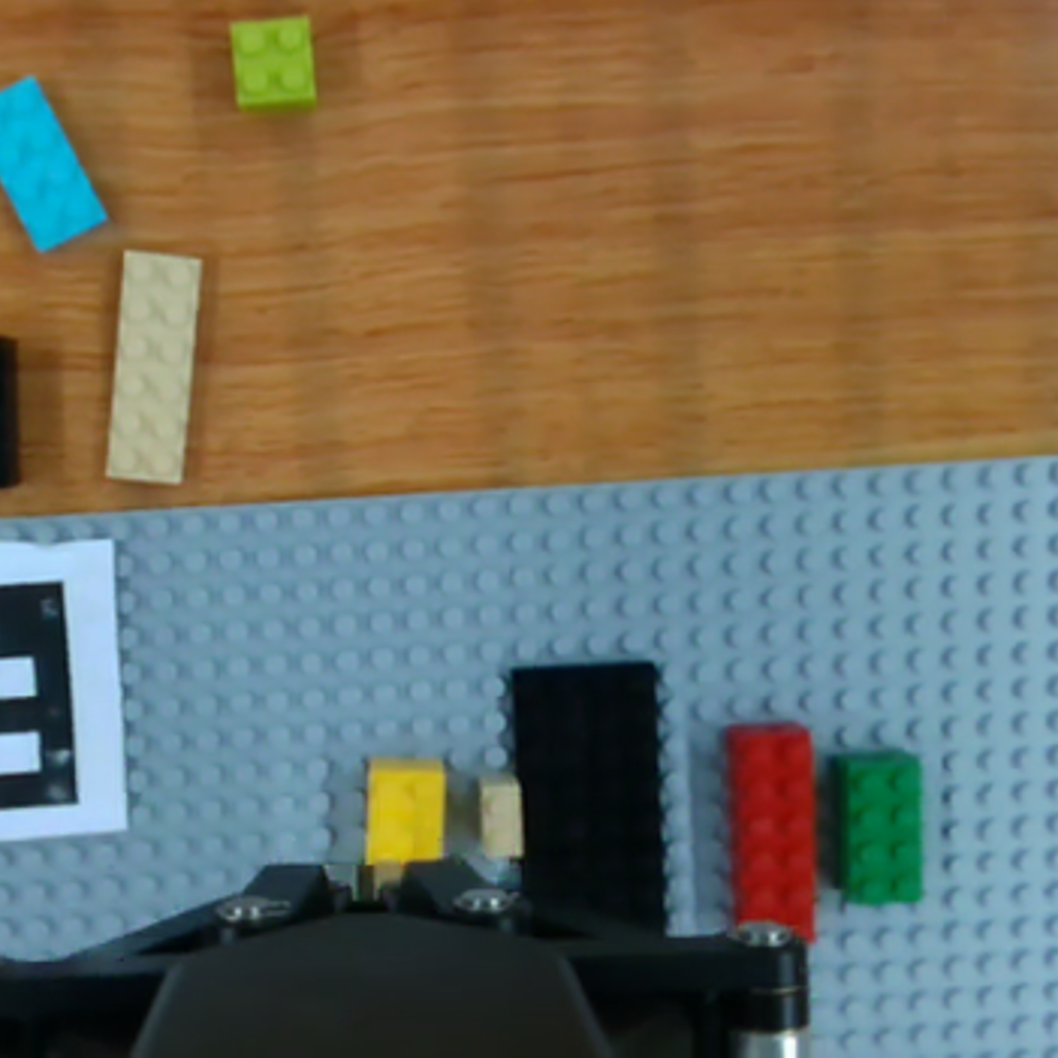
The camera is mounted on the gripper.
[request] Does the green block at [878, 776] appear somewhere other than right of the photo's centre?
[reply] No
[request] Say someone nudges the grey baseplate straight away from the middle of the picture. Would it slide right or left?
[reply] Right
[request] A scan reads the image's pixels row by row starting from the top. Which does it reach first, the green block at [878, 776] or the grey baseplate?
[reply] The grey baseplate
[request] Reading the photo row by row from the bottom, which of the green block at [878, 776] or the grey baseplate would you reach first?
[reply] The green block
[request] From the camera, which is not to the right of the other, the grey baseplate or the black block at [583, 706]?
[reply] The black block
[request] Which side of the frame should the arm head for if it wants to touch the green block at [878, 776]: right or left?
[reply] Right
